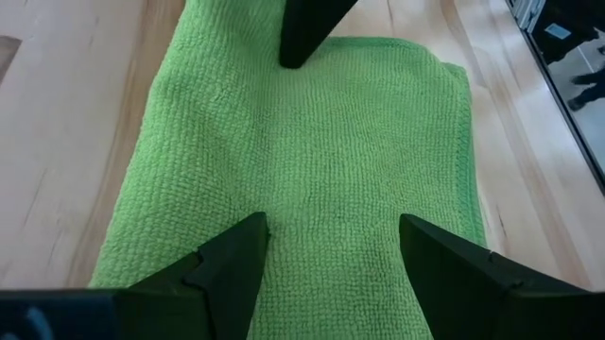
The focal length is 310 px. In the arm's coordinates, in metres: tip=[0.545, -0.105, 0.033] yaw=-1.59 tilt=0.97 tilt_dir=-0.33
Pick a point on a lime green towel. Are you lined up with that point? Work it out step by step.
Lime green towel: at (326, 144)
Going straight down, the gripper lands at: (319, 236)
Gap right in the image ≈ 0.003 m
Gap up in the image ≈ 0.043 m
Image right, in the arm's axes = (cos(yaw), sin(yaw)) = (cos(-1.59), sin(-1.59)) = (-0.019, -1.000)
Image up, in the arm's axes = (-sin(yaw), cos(yaw)) = (1.000, -0.019)
Move = gap right * image right + gap up * image up = 0.003 * (-0.019, -1.000) + 0.043 * (1.000, -0.019) = (0.043, -0.004) m
Target = tip + move = (0.545, -0.105) + (0.043, -0.004) = (0.588, -0.109) m
Length of the move = sqrt(0.043^2 + (-0.004)^2) = 0.043 m
Lined up (within 0.02 m)? 0.043 >= 0.02, so no
